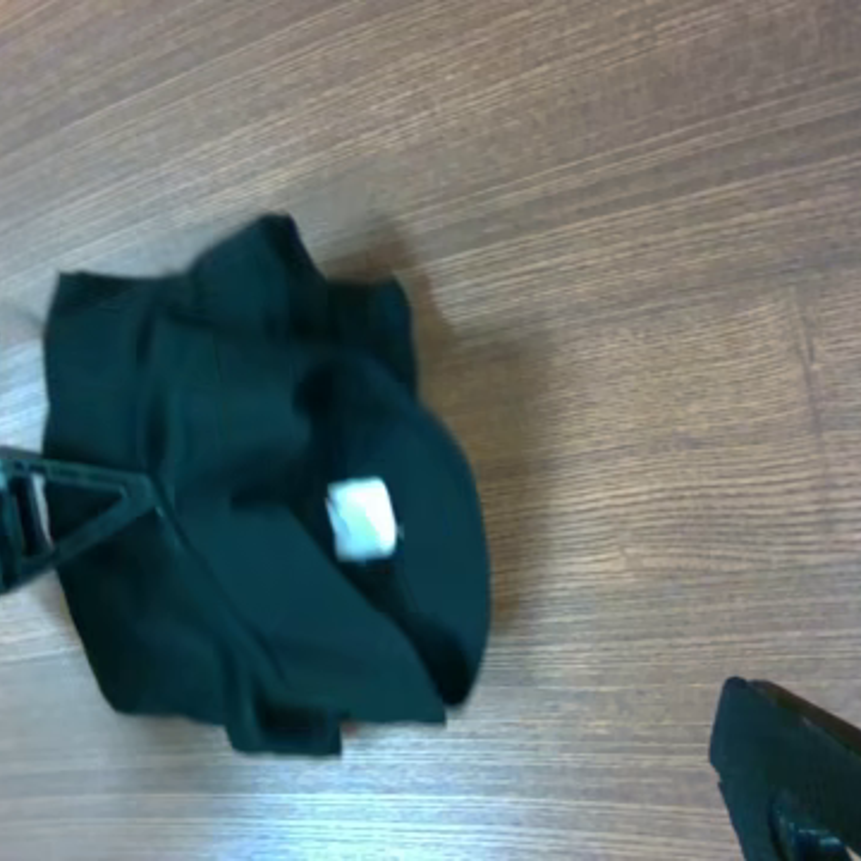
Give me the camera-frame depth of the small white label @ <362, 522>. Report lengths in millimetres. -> 285 millimetres
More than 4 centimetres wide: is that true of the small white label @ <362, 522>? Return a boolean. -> False
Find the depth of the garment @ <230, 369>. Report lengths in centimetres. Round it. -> 26 centimetres
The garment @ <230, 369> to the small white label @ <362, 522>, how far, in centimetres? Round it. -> 7 centimetres
